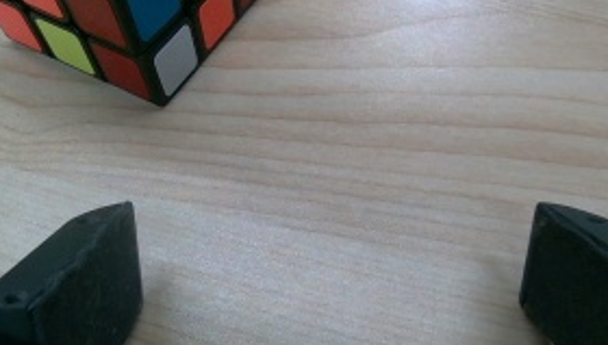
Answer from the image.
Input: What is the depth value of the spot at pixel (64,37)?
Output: ~4.7 inches.
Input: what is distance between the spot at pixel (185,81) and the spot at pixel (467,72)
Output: ~3.1 inches.
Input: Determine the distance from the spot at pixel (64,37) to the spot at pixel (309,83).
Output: ~2.5 inches.
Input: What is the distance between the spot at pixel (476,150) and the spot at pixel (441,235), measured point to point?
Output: ~1.1 inches.
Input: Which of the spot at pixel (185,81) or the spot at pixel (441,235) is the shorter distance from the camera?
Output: The spot at pixel (441,235).
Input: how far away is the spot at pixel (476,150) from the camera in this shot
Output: ~4.8 inches.
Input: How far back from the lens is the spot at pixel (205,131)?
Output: ~4.9 inches.
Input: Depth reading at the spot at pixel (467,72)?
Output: ~5.4 inches.
